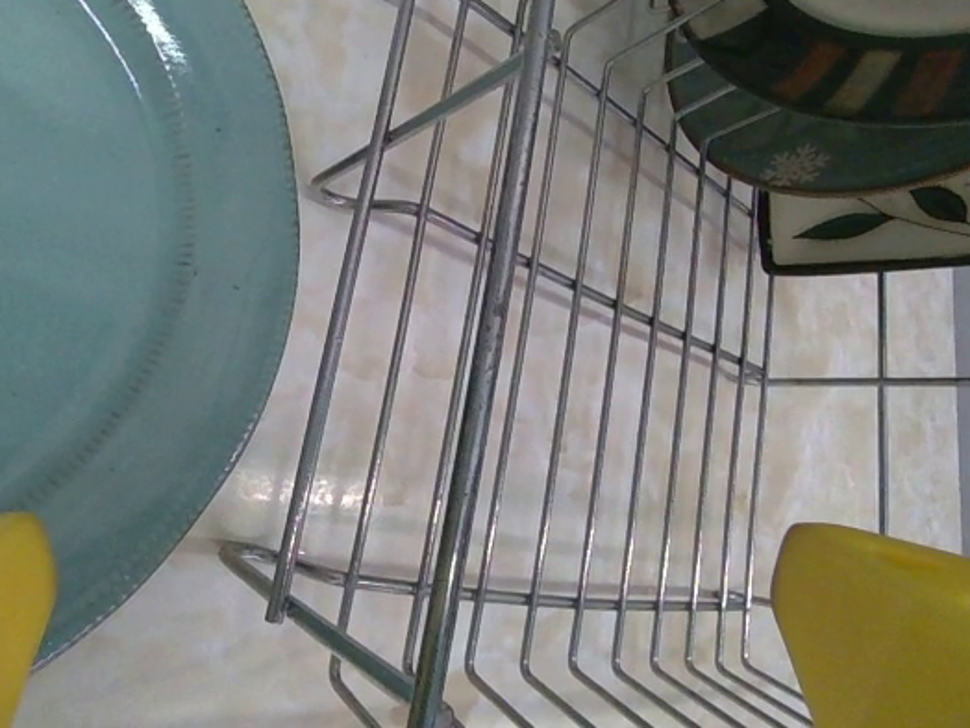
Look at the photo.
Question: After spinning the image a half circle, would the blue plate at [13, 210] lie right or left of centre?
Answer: Right.

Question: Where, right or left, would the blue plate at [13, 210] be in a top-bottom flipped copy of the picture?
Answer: Left.

